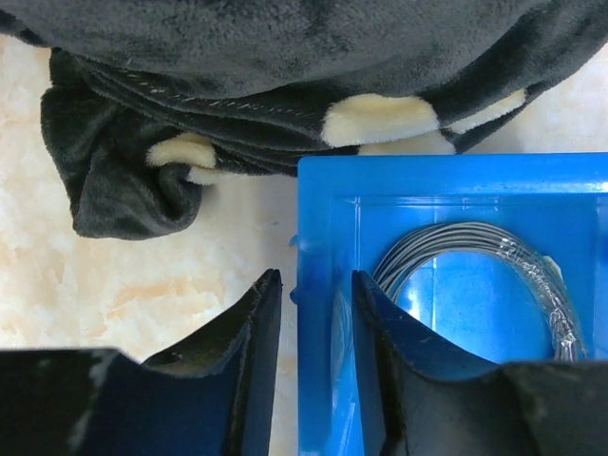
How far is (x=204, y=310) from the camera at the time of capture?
0.254m

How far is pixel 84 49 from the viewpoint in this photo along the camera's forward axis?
0.418 feet

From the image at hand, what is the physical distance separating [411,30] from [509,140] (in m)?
0.130

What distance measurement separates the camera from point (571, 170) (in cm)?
11.2

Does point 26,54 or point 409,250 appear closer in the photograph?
point 409,250

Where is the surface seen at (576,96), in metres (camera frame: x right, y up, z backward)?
(0.143, 0.069, -0.210)

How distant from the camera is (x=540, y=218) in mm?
213

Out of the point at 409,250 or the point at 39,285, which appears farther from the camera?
the point at 39,285

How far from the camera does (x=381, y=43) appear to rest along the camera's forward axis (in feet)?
0.392

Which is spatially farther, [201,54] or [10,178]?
[10,178]

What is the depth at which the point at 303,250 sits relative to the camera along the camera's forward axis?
12.5cm

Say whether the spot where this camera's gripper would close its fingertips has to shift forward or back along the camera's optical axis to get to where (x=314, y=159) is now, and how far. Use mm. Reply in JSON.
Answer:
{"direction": "back", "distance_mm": 26}

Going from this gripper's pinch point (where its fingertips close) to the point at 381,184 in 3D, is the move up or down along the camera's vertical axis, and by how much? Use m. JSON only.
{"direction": "up", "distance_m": 0.032}

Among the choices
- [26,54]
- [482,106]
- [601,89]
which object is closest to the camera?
[482,106]

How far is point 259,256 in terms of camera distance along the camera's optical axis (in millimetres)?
246

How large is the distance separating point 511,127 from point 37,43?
0.864 feet

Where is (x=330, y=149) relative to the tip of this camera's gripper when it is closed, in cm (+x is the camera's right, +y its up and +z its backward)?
(0.8, 5.7, -4.7)

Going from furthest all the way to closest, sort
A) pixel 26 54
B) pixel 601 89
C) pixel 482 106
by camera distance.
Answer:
pixel 26 54, pixel 601 89, pixel 482 106

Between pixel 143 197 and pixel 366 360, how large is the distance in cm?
13.7

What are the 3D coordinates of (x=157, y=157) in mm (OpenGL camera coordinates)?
(-74, 36, -210)

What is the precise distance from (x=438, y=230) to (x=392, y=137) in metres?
0.064

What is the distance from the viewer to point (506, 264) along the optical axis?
216 millimetres

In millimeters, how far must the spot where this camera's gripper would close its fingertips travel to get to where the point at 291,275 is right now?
94

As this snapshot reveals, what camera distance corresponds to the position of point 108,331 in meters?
0.267

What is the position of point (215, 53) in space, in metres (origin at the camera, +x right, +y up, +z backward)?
(-0.024, 0.046, -0.110)

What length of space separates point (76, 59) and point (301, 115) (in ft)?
0.490

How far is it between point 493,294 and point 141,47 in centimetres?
20.1
